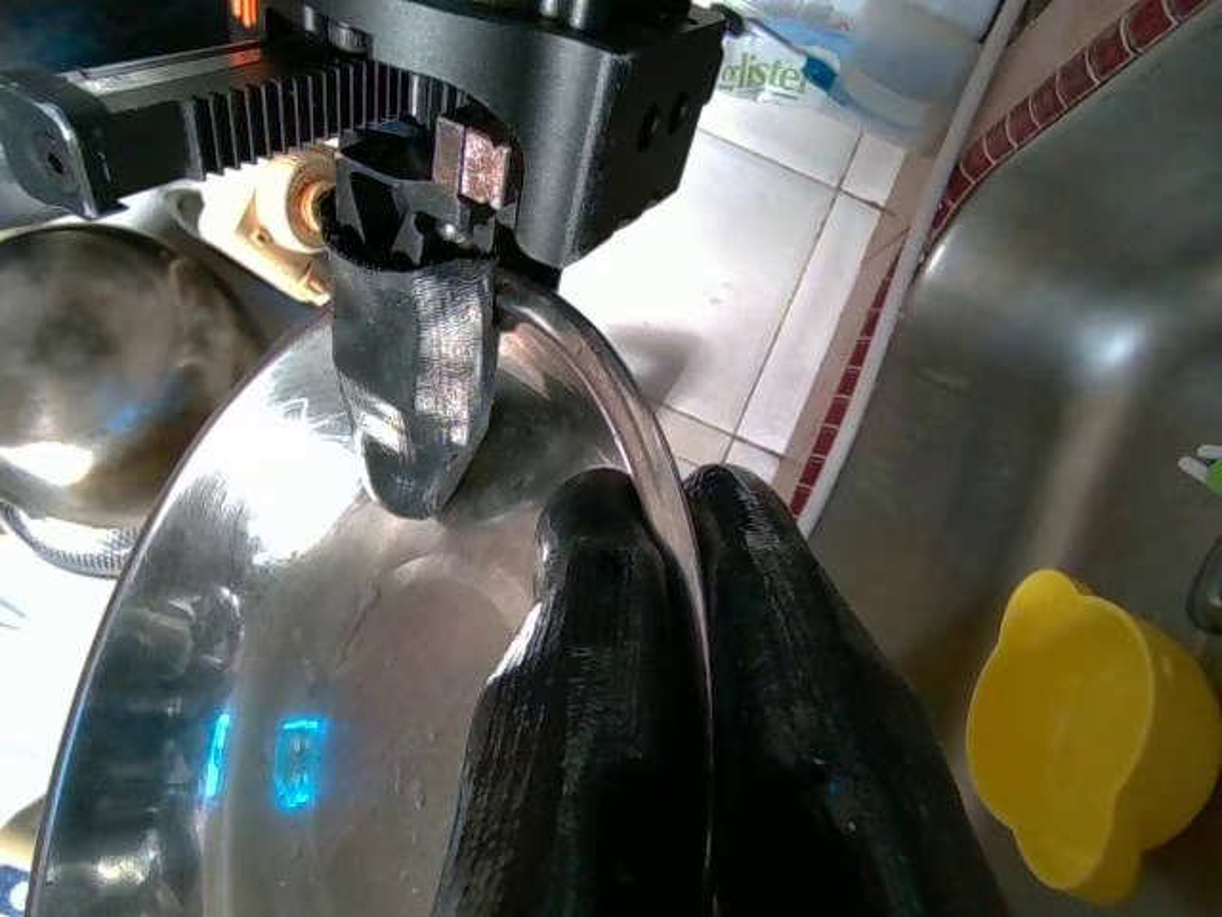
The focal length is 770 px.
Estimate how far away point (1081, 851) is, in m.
0.292
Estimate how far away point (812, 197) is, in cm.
55.0
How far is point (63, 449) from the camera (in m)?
0.407
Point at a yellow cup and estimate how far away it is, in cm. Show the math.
Pixel: (1089, 746)
Opposite edges: (1020, 851), (1152, 623)
Size in the image = √((1152 - 1020)² + (851 - 623)²) = 263 px
True size ≈ 11.0 cm
Depth = focal length · true size / size in the image = 770 · 11.0 / 263 = 32.2 cm
